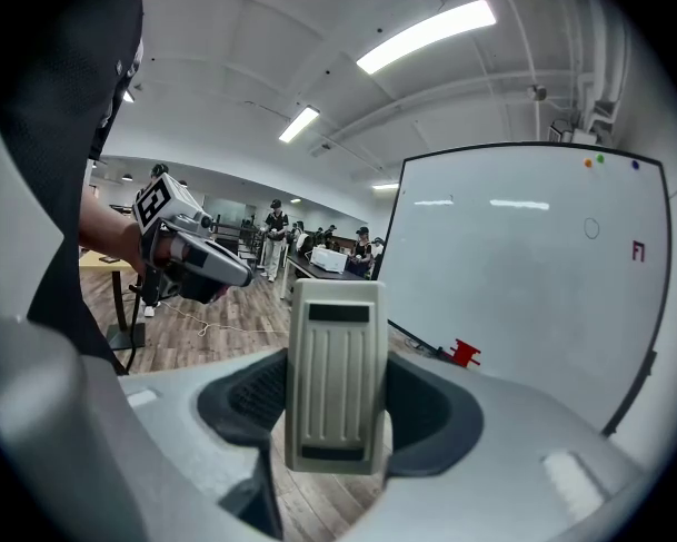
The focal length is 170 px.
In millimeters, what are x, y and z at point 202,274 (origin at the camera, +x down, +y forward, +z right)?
(4, 171, -163)

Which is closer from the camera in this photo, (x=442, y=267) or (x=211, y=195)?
(x=442, y=267)

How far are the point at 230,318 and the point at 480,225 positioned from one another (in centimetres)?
238.8

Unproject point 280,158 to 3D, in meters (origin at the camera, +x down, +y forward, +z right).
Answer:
(-2.879, 3.705, -1.486)

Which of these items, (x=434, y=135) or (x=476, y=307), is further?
(x=434, y=135)

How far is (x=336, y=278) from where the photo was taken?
1.963 m

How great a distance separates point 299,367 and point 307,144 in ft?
16.168

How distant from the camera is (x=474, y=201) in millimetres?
528

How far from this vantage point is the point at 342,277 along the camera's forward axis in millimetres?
2096

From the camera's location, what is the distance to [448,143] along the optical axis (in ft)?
8.280

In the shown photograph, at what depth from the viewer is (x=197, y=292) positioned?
7.89 inches

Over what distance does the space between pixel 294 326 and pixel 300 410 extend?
46mm

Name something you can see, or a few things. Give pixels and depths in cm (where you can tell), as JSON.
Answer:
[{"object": "faint circle", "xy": [590, 228]}, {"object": "eraser", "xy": [335, 373], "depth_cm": 7.6}]

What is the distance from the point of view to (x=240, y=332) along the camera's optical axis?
164.3 cm

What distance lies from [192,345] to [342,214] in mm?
5292

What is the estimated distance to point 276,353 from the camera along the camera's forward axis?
82mm

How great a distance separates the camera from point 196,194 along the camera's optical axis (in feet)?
12.030

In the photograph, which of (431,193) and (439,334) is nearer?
(439,334)
